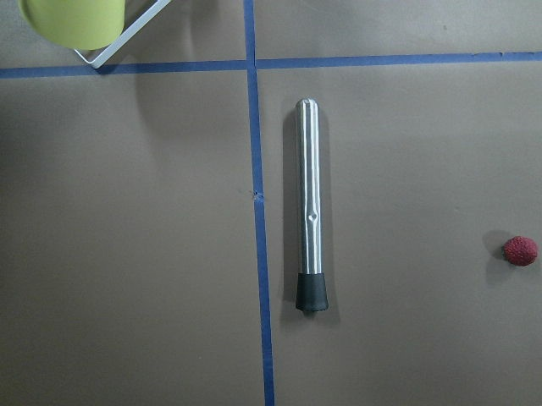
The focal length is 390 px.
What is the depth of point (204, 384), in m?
0.392
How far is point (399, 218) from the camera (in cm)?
40.7
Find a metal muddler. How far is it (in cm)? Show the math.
Position in the image: (311, 299)
Edges: (311, 99), (311, 310)
Size in the image = 310 - 99 = 211 px
Actual size ~ 20.5 cm
Depth = focal length * actual size / size in the image = 390 * 20.5 / 211 = 37.9 cm
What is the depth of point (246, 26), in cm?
40.0
